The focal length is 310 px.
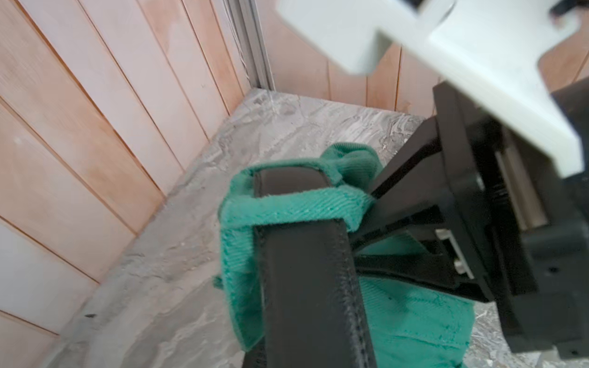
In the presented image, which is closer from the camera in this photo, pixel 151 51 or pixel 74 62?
pixel 74 62

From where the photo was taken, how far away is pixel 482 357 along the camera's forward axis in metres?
0.27

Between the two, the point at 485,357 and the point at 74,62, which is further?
the point at 74,62

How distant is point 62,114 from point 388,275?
13.92 inches

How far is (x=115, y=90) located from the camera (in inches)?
15.41

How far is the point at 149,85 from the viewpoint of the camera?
1.399ft

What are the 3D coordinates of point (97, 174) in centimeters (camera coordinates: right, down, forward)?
(-21.6, -0.7, 38.5)

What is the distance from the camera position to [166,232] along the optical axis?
436mm

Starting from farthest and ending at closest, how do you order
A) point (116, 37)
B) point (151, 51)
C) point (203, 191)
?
point (203, 191), point (151, 51), point (116, 37)

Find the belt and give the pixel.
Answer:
[310,323]

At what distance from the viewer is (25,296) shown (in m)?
0.34

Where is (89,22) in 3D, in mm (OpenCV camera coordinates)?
(-200, -148, 361)

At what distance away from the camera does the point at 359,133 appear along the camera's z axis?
498mm

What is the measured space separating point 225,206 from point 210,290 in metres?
0.28

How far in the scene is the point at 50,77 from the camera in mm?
337

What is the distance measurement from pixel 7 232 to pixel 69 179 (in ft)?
0.22

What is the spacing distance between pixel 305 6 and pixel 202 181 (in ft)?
1.40

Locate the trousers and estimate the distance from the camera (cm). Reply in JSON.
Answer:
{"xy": [417, 333], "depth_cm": 15.3}

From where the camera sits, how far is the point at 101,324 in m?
0.37
